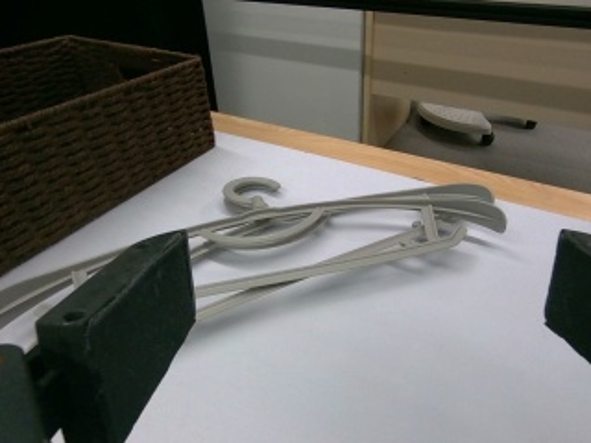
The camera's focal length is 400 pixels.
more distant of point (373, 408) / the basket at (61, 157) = basket at (61, 157)
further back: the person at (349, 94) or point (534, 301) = No person in view.
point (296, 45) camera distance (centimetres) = 155.9
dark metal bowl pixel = Not in the image.
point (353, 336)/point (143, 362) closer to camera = point (143, 362)
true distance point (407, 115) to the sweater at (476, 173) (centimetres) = No sweater visible.
